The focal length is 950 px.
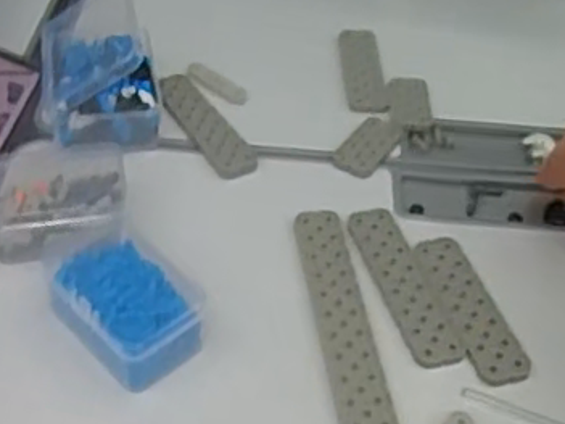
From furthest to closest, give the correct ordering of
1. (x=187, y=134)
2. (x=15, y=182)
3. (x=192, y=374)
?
(x=187, y=134) → (x=15, y=182) → (x=192, y=374)

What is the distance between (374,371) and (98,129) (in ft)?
0.69

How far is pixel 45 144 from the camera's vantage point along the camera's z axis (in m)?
0.55

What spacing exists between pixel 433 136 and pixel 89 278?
0.24 meters

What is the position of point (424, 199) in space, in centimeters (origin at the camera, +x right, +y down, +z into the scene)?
(8.0, -0.8, 55.0)

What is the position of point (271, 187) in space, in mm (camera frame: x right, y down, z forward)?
(-7, -14, 537)

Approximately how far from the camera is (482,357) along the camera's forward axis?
464 millimetres

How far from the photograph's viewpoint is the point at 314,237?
20.10 inches

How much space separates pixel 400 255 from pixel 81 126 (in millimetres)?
195

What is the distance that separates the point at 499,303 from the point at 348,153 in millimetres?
128

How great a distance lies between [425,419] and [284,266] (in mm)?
107

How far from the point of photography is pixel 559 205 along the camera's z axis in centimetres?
54.6

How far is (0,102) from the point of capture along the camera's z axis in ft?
1.86

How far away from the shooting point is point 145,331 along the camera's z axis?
435mm

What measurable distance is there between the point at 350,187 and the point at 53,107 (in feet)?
0.59

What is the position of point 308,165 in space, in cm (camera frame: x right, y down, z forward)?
(1.5, -2.7, 55.3)

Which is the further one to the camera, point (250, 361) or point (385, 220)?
point (385, 220)

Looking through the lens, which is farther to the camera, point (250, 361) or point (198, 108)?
point (198, 108)

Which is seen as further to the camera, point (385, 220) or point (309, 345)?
point (385, 220)

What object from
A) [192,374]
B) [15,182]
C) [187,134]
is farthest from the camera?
[187,134]

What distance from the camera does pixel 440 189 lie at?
0.56 meters

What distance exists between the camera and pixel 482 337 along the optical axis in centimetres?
47.1

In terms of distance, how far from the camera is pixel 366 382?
449 millimetres
